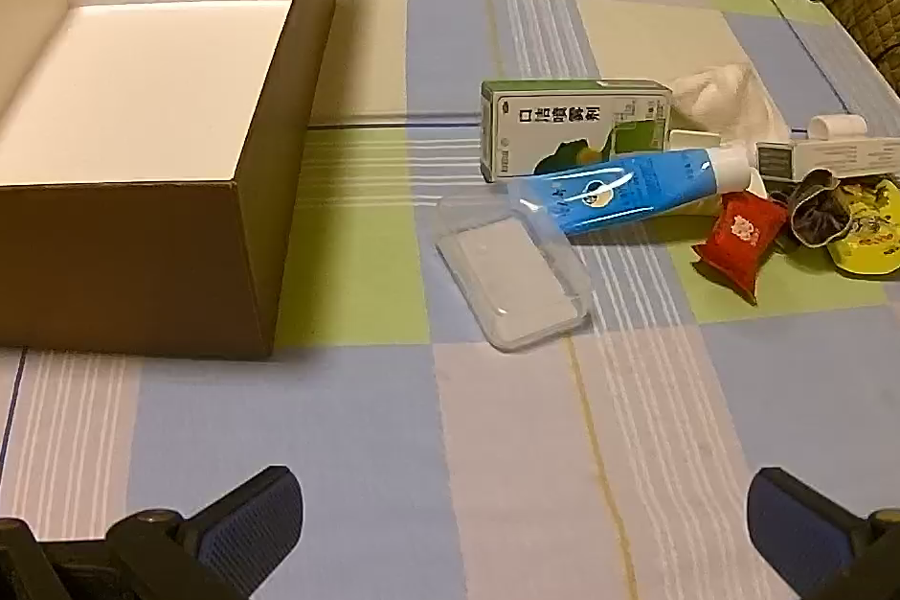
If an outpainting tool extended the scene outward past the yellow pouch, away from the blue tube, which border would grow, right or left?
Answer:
right
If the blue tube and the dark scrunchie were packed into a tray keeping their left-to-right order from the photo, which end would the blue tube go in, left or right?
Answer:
left
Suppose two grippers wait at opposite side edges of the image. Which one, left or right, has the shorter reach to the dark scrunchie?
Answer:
right
